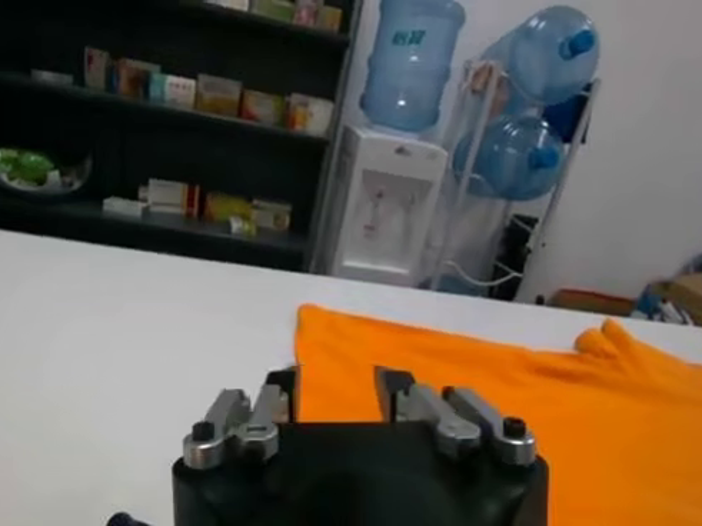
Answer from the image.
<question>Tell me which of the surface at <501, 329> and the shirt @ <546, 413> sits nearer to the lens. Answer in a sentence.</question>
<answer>The shirt @ <546, 413> is in front.</answer>
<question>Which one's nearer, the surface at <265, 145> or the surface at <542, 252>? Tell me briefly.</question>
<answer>The surface at <265, 145>.</answer>
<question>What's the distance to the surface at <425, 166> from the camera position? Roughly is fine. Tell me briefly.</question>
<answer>Maybe 1.5 metres.</answer>
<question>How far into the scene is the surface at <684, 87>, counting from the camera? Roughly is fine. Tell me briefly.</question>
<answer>1.9 metres.</answer>
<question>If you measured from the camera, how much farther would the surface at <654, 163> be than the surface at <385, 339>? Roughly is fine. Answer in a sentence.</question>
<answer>The gap is 1.6 metres.</answer>
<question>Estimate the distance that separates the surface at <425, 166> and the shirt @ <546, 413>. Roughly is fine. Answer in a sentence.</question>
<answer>They're about 1.2 metres apart.</answer>
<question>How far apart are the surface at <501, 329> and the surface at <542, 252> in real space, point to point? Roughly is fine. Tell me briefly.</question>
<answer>Roughly 1.7 metres.</answer>
